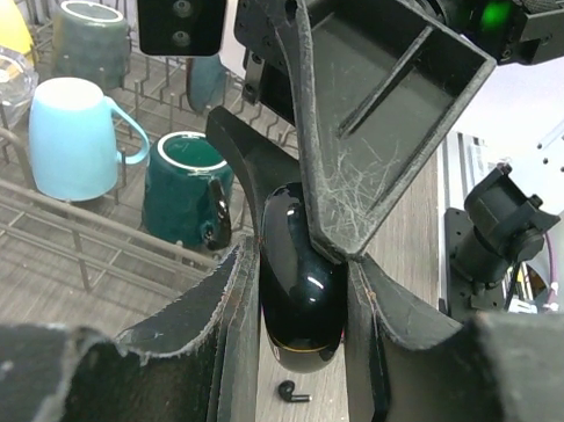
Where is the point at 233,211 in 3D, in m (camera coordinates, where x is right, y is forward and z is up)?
(-0.058, 0.566, 0.000)

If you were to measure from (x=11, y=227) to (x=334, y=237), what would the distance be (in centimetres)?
47.4

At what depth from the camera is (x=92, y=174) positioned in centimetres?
47.0

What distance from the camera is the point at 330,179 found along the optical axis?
122 millimetres

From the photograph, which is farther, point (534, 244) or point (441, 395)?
point (534, 244)

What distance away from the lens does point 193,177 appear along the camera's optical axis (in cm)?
41.9

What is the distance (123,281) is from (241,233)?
0.456 ft

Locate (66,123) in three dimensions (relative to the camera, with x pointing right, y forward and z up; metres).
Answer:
(-0.199, 0.431, 0.082)

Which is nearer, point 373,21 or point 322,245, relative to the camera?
point 322,245

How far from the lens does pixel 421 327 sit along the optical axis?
75 millimetres

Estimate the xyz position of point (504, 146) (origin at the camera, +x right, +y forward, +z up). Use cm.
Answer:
(39.6, 78.1, 11.4)

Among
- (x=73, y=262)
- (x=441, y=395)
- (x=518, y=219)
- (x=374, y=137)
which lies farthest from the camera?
(x=73, y=262)

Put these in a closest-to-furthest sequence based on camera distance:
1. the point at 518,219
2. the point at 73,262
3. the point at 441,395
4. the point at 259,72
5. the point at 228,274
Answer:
the point at 441,395, the point at 228,274, the point at 259,72, the point at 518,219, the point at 73,262

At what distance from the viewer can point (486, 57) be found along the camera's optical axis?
0.133 m

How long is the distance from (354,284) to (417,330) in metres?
0.029

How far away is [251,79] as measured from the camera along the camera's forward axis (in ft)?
0.730

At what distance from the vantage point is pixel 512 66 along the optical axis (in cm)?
68.5

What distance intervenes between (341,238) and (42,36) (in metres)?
0.779

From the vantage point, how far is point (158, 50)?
23.2 centimetres

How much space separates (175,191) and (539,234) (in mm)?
366

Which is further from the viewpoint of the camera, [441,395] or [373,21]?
[373,21]

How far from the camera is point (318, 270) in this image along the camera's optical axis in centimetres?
11.8

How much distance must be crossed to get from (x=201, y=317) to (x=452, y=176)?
2.218ft
